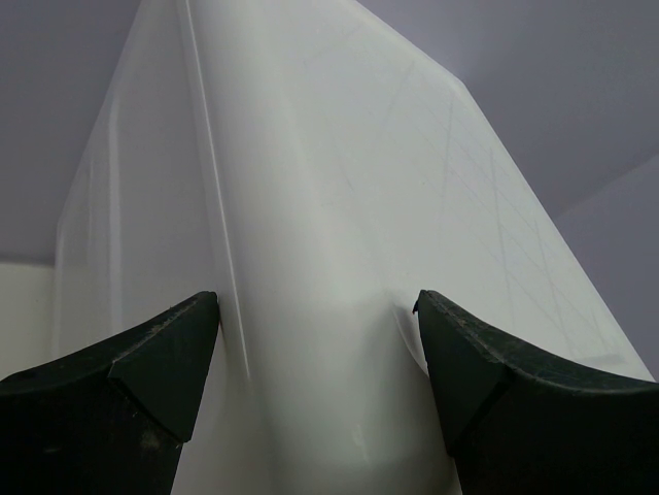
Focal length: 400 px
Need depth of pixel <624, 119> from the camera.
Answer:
About 59.2 cm from the camera.
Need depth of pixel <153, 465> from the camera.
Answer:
About 9.6 cm from the camera.
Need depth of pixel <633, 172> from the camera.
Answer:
About 74.4 cm from the camera.
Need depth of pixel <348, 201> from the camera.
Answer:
About 15.2 cm from the camera.
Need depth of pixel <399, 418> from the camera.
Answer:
About 11.2 cm from the camera.
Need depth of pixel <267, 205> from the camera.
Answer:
About 13.1 cm from the camera.
